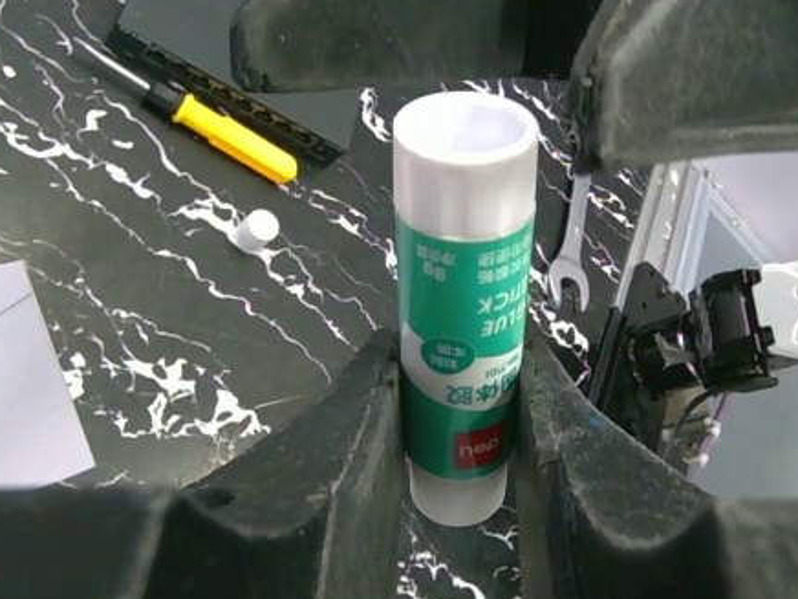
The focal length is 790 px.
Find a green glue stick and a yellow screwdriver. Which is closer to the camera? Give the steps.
Green glue stick: pixel (467, 134), depth ≈ 9.9 cm
Yellow screwdriver: pixel (237, 141), depth ≈ 48.8 cm
Comparison: 9.9 < 48.8
Answer: green glue stick
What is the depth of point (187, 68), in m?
0.477
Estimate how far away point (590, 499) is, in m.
0.073
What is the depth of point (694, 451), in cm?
70.2
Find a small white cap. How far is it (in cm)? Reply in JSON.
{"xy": [257, 229], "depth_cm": 47.1}
